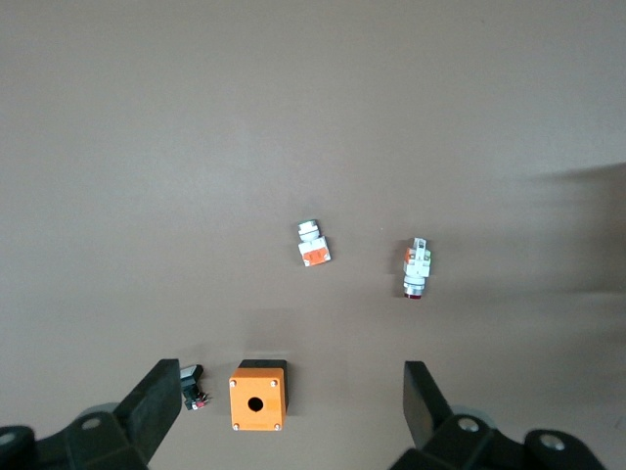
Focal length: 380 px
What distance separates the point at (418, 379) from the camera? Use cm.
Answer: The camera is 13.4 centimetres from the point at (418, 379).
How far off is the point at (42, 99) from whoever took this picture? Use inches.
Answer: 22.4 inches or so.
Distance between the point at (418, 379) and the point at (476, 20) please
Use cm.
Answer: Close to 54.4 centimetres.
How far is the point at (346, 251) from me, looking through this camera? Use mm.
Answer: The depth is 556 millimetres.
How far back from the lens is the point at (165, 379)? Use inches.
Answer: Depth: 5.4 inches.
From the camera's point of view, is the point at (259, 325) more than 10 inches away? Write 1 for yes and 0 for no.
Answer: 1
